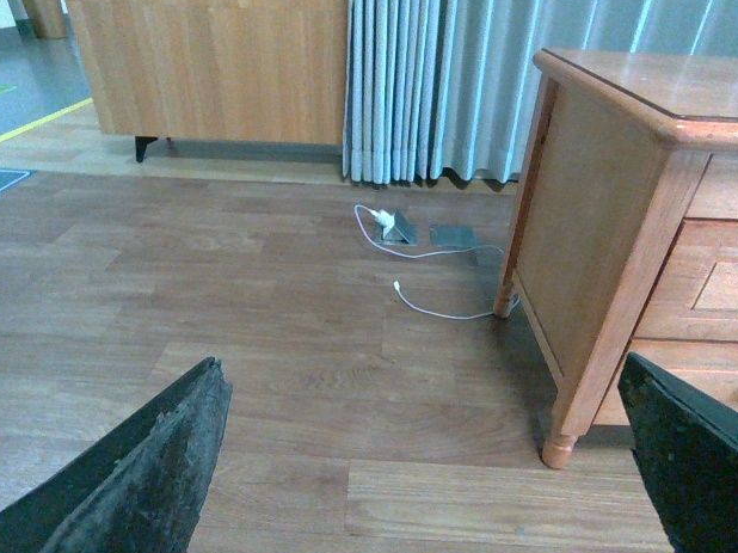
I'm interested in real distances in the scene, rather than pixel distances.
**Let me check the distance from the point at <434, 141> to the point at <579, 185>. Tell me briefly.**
Estimated: 39.7 inches.

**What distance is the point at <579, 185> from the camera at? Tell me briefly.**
24.2 inches.

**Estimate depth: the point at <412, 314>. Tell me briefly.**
It's 40.5 inches away.

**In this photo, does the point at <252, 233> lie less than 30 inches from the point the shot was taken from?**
Nope

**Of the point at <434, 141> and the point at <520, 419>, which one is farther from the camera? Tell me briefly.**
The point at <434, 141>, it's more distant.

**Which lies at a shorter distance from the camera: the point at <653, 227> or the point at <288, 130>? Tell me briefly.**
The point at <653, 227> is in front.

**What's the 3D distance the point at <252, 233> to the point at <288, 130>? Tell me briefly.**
About 19.9 inches apart.

